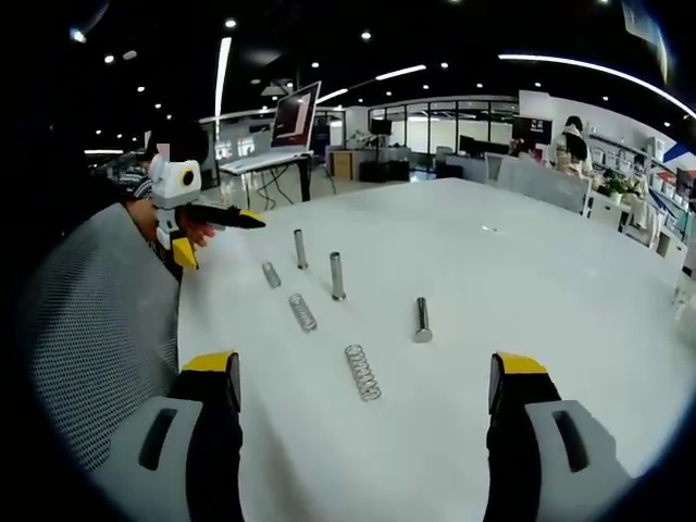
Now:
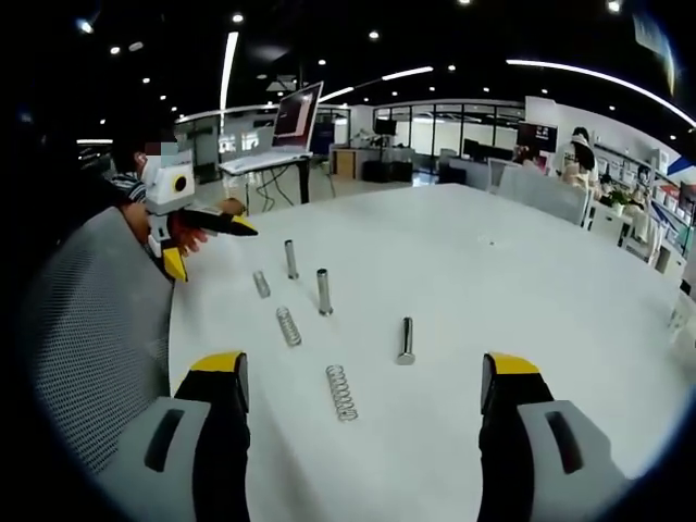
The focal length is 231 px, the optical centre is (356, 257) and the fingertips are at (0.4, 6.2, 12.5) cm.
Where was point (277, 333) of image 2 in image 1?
[291, 319]
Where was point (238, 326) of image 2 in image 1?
[248, 317]
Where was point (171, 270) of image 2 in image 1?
[181, 260]
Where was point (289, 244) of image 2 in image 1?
[298, 233]
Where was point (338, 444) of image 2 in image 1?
[357, 428]
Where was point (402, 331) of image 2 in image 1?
[417, 310]
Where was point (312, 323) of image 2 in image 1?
[326, 308]
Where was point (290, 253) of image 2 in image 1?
[300, 243]
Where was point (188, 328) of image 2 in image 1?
[197, 321]
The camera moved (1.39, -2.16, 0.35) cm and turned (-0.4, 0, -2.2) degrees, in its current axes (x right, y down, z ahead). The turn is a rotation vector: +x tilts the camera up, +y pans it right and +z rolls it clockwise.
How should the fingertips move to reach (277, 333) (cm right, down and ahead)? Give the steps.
In image 1: (291, 319)
Lens distortion: too large to triangulate
Depth by eye ≈ 24.1 cm
Right of the camera ≈ -9.0 cm
Down from the camera ≈ 8.6 cm
Offset = (right, down, depth) − fingertips = (-9.0, 8.6, 24.1) − (0.4, 6.2, 12.5) = (-9.4, 2.4, 11.6) cm
Would the fingertips close on that exact spot? no
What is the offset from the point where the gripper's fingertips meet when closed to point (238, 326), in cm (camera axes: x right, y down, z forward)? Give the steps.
In image 1: (248, 317)
Lens distortion: too large to triangulate
Depth by eye ≈ 24.5 cm
Right of the camera ≈ -14.4 cm
Down from the camera ≈ 8.4 cm
Offset = (right, down, depth) − fingertips = (-14.4, 8.4, 24.5) − (0.4, 6.2, 12.5) = (-14.8, 2.2, 12.0) cm
Would the fingertips close on that exact spot? no
